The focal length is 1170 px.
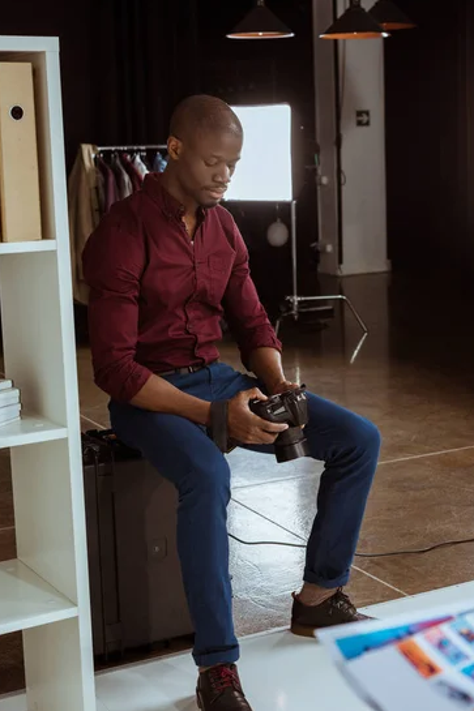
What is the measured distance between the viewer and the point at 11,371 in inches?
101

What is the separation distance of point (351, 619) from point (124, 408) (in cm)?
82

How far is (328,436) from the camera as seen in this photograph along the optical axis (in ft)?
9.60

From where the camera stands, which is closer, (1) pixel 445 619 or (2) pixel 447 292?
(1) pixel 445 619

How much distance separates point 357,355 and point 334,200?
3966mm

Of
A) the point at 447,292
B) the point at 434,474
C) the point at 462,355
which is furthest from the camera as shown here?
the point at 447,292

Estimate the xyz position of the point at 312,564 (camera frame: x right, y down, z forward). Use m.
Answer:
(0.20, 0.54, 3.02)

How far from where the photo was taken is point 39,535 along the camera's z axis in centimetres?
254

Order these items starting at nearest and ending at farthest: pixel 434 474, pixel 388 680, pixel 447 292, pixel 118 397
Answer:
pixel 388 680 < pixel 118 397 < pixel 434 474 < pixel 447 292

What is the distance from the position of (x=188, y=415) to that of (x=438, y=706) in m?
1.70

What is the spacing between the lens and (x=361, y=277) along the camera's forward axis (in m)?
10.7

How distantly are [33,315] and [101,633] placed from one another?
36.9 inches

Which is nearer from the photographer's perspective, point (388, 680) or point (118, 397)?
point (388, 680)

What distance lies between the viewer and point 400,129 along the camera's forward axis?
438 inches

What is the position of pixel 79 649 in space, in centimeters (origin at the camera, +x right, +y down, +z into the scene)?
(-32, 60, 239)

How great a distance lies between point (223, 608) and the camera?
8.44 feet

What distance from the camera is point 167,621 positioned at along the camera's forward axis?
3.01m

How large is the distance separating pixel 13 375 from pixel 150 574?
2.33ft

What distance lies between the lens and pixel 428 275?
35.2ft

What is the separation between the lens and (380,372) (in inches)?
257

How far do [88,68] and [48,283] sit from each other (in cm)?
649

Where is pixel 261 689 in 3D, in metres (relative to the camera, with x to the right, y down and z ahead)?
(0.06, 0.79, 2.74)

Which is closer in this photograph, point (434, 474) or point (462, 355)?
point (434, 474)
